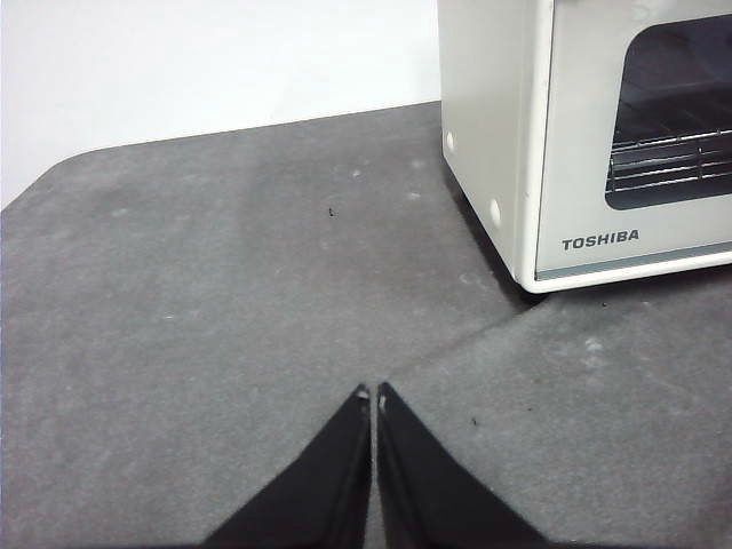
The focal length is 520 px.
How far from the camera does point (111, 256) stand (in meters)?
0.430

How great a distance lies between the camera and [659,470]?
221mm

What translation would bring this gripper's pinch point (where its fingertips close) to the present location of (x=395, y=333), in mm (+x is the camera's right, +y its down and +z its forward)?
(12, 8, 180)

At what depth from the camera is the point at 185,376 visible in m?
0.301

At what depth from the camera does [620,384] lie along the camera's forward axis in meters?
0.262

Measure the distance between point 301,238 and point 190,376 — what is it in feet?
0.514

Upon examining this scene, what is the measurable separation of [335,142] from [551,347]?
391 millimetres

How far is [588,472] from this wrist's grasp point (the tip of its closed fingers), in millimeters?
142

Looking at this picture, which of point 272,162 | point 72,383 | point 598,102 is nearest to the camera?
point 598,102

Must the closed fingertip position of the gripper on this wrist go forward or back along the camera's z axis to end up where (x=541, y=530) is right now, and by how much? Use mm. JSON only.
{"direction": "forward", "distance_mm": 73}

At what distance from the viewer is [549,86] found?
0.752 feet

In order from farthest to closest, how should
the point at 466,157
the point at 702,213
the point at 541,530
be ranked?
the point at 466,157, the point at 702,213, the point at 541,530

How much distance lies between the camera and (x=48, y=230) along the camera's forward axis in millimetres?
486

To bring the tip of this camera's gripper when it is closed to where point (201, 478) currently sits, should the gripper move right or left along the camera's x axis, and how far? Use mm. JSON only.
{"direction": "left", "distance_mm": 80}

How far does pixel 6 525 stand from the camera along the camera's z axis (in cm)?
23.4

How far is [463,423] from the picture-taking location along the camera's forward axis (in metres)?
0.252

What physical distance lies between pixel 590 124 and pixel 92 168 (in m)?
0.572

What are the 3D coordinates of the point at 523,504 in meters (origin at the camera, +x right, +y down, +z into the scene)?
(0.061, 0.095, 0.215)

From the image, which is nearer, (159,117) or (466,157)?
(466,157)

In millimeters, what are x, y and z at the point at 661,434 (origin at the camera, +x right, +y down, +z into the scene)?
(129, 72, 236)

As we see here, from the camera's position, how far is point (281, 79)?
25.17 inches

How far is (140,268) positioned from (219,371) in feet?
0.510

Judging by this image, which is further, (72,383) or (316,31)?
(316,31)

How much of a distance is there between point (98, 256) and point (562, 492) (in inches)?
15.29

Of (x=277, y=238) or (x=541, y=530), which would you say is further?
(x=277, y=238)

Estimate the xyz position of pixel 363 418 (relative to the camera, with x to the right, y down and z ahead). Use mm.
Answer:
(-2, 27, 99)

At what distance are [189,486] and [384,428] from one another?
181mm
